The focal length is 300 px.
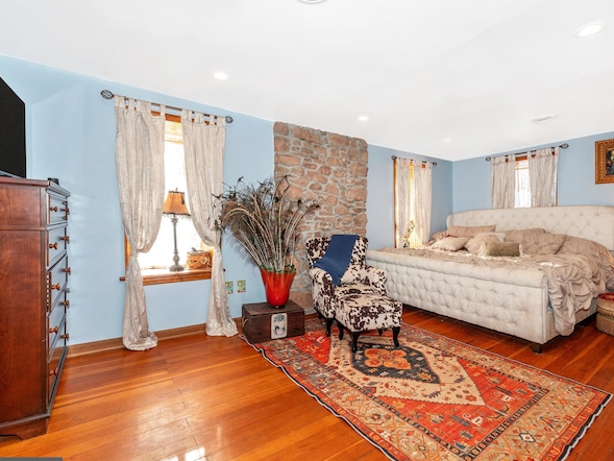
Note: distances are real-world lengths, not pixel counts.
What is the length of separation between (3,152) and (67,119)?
0.79 metres

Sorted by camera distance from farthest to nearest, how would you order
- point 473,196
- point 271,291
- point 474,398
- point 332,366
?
point 473,196, point 271,291, point 332,366, point 474,398

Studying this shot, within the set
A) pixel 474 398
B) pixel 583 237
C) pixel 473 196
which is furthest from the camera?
pixel 473 196

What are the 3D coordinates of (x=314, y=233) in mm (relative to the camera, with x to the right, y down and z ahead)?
(103, 34, 3961)

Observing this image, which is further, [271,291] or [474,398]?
[271,291]

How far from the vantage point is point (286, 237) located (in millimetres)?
3270

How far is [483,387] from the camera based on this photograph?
206 cm

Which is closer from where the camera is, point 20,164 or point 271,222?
point 20,164

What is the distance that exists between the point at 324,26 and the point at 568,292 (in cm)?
304

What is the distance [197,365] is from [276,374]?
0.69 metres

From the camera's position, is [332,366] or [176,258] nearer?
[332,366]

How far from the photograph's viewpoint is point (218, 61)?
7.77ft

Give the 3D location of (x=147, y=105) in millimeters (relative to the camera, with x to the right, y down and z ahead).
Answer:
(-1496, -1173, 2893)

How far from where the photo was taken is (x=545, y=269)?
2.64m

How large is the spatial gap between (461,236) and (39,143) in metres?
5.39

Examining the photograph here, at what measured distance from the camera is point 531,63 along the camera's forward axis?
2.33 metres

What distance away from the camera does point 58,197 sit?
2143mm

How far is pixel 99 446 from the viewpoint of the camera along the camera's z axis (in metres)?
1.58

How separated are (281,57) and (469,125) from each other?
274 cm

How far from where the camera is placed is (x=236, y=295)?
3.40 metres

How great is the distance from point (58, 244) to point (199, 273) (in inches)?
49.6

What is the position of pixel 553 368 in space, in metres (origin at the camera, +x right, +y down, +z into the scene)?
(1.95, 1.09, 2.32)

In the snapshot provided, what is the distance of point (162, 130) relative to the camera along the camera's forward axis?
296 centimetres
